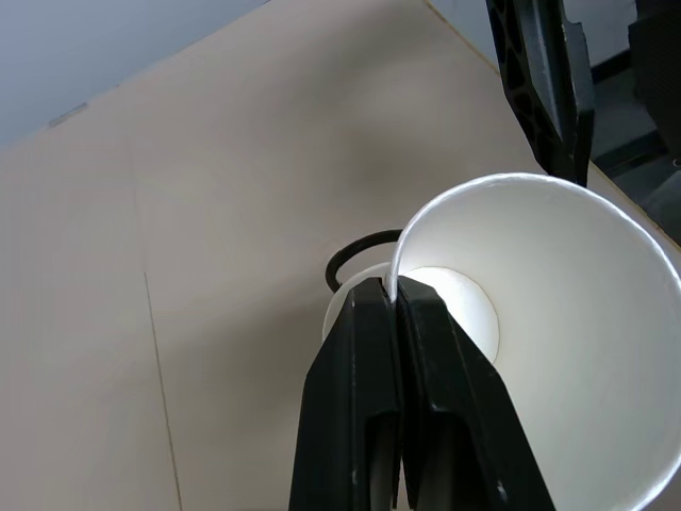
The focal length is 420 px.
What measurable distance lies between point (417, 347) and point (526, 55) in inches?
4.15

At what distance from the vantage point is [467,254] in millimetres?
137

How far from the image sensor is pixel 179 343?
1.178 feet

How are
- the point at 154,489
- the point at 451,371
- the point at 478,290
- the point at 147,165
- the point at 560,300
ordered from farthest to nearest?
the point at 147,165, the point at 154,489, the point at 478,290, the point at 560,300, the point at 451,371

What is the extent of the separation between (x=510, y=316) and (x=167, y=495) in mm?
297

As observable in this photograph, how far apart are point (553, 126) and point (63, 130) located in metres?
0.632

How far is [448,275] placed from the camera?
0.150 meters

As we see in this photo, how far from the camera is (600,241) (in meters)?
0.096

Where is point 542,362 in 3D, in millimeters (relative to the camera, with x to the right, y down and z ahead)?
(61, 32, 126)

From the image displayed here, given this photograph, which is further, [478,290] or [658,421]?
[478,290]

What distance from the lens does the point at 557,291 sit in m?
0.118

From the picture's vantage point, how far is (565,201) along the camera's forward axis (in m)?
0.098

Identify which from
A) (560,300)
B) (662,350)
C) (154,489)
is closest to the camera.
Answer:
(662,350)

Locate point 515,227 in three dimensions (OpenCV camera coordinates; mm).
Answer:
(48, -9, 115)

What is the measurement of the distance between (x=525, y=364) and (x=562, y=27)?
4.06 inches

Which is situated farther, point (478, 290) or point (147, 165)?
point (147, 165)

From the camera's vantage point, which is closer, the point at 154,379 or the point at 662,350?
the point at 662,350

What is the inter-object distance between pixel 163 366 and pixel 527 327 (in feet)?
1.026

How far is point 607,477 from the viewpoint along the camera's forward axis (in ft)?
0.268

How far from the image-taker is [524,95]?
0.135 m

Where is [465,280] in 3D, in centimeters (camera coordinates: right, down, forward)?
(4.4, 0.8, 14.9)

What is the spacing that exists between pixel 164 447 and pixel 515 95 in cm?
33.8

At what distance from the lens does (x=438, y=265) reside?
5.83 inches
